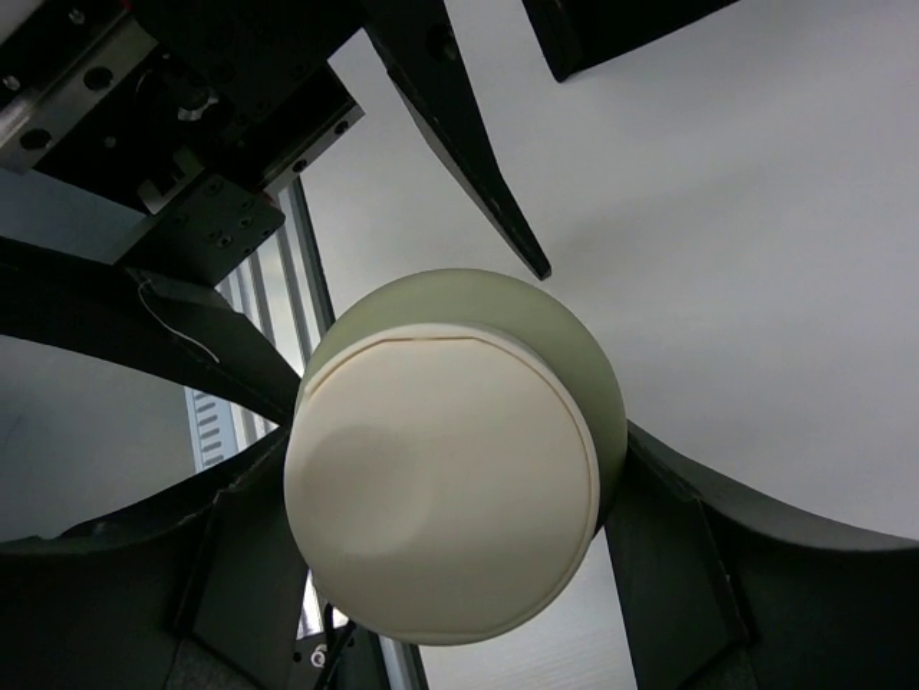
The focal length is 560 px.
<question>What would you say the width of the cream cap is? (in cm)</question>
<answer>approximately 5.0 cm</answer>
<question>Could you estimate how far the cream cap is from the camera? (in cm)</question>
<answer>approximately 8.6 cm</answer>
